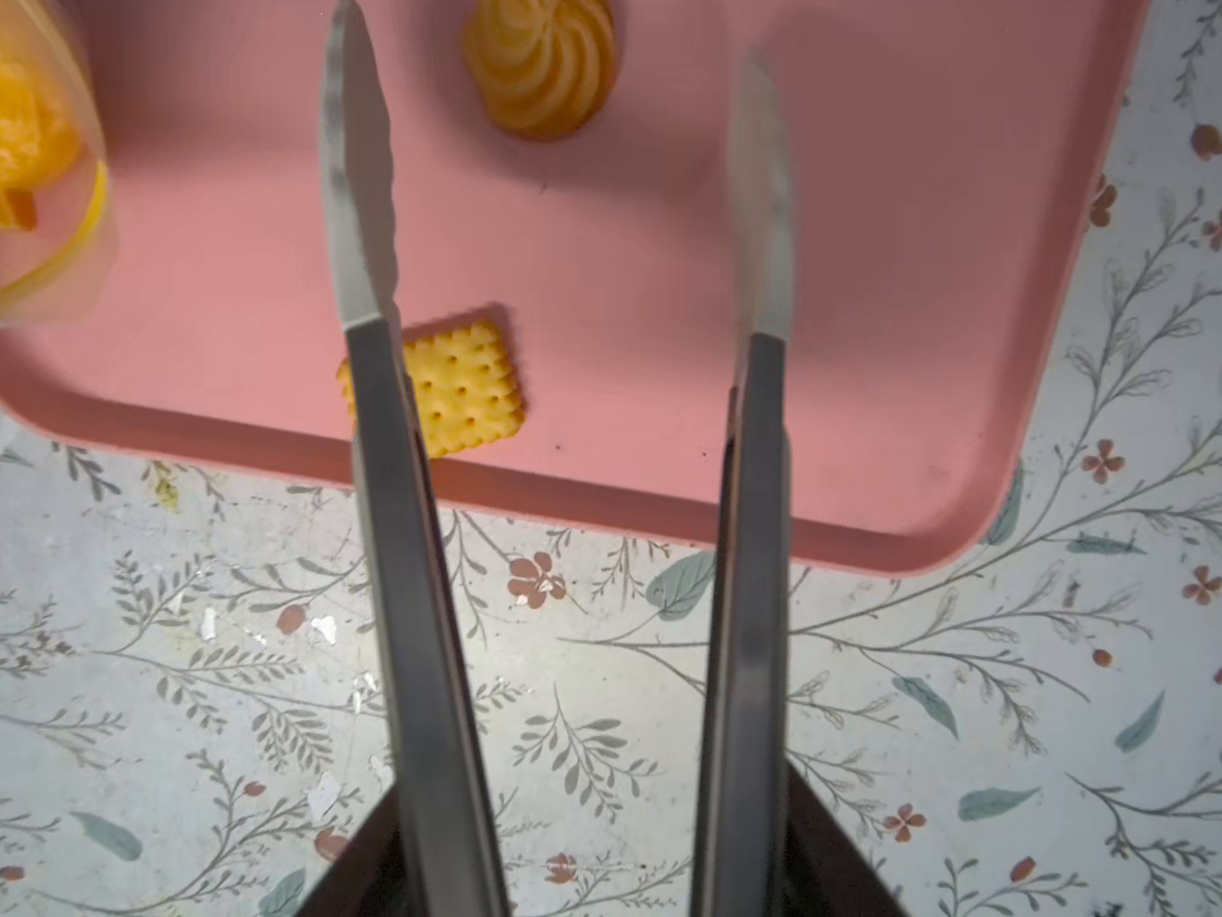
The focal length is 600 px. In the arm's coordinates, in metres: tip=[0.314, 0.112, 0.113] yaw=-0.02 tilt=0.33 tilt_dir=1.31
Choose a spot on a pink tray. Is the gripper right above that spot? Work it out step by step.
Pink tray: pixel (941, 36)
Where the gripper would land: (585, 563)
Gap right in the picture ≈ 0.100 m
Gap up in the picture ≈ 0.148 m
Picture right, in the arm's axes = (cos(yaw), sin(yaw)) = (cos(-0.02), sin(-0.02)) = (1.000, -0.020)
Picture up, in the arm's axes = (-sin(yaw), cos(yaw)) = (0.020, 1.000)
Move = gap right × picture right + gap up × picture up = 0.100 × (1.000, -0.020) + 0.148 × (0.020, 1.000) = (0.103, 0.146) m
New position = tip + move = (0.314, 0.112) + (0.103, 0.146) = (0.417, 0.258) m
Distance to move = √(0.103² + 0.146²) = 0.179 m
Lined up (within 0.02 m)? 0.179 ≥ 0.02, so no
